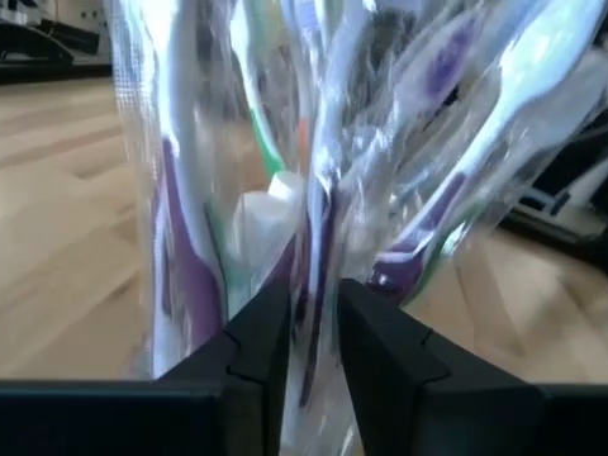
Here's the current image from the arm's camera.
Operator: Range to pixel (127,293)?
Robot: 0.225 m
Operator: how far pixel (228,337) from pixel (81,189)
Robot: 0.282 m
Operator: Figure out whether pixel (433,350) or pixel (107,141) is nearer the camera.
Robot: pixel (433,350)
